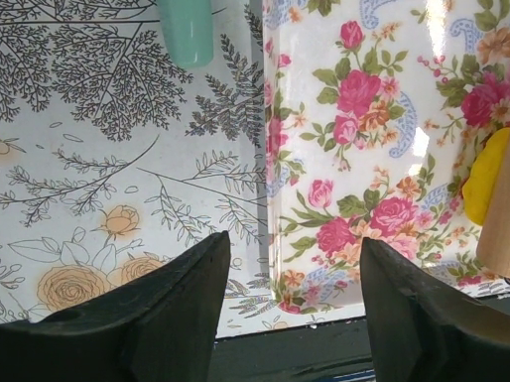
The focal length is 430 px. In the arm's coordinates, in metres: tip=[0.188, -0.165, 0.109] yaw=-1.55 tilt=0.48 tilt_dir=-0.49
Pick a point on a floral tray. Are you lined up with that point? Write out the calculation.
Floral tray: pixel (421, 41)
Spot straight below the gripper: (249, 150)
Error right in the picture ~ 0.094 m
Error up in the picture ~ 0.056 m
Picture right, in the arm's axes = (cos(yaw), sin(yaw)) = (cos(-1.55), sin(-1.55)) = (0.021, -1.000)
Picture up, in the arm's axes = (-sin(yaw), cos(yaw)) = (1.000, 0.021)
Move = error right * picture right + error up * picture up = 0.094 * (0.021, -1.000) + 0.056 * (1.000, 0.021) = (0.058, -0.093) m
New position = tip + move = (0.188, -0.165) + (0.058, -0.093) = (0.246, -0.258) m
Length of the move = sqrt(0.058**2 + (-0.093)**2) = 0.110 m
Lined up (within 0.02 m)? 0.110 >= 0.02, so no
